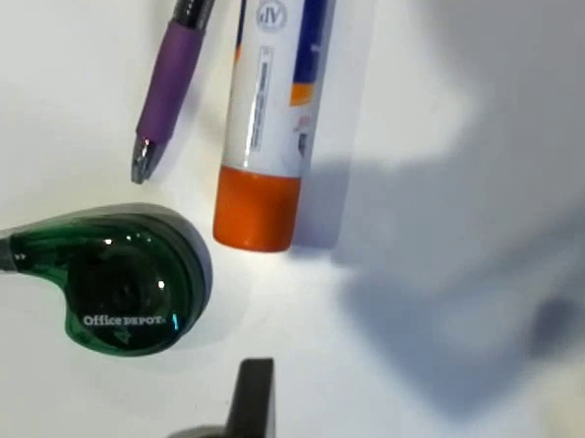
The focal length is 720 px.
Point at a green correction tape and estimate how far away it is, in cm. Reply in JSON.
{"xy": [124, 280], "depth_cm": 25.2}
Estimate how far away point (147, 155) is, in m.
0.256
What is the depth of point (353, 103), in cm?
25.5
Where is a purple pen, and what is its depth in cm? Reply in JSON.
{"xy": [173, 79], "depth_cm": 24.7}
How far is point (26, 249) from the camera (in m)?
0.260
